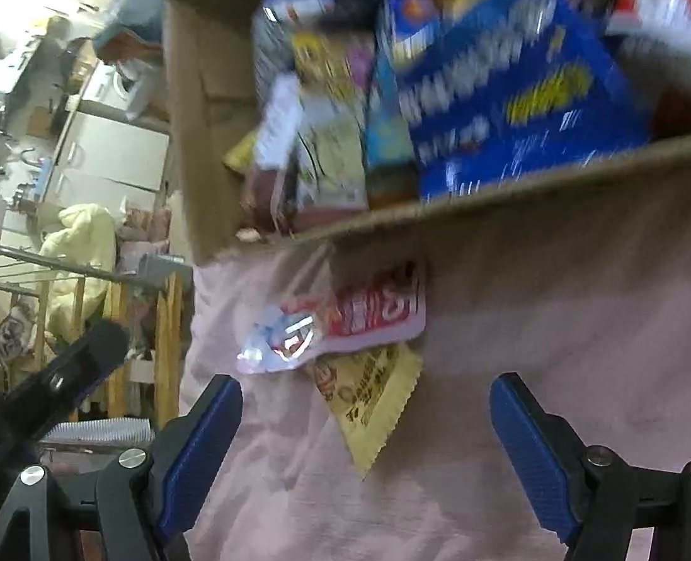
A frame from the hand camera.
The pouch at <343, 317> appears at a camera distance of 18.3cm.
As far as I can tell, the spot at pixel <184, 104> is 18.9cm from the camera.
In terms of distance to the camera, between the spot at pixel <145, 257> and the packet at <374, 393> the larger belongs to the spot at pixel <145, 257>.
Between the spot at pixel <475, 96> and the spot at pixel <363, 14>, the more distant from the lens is the spot at pixel <363, 14>.
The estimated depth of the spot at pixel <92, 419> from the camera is 145.1cm.
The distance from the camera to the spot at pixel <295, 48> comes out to 14.4cm.
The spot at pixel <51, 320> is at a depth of 172.8cm.
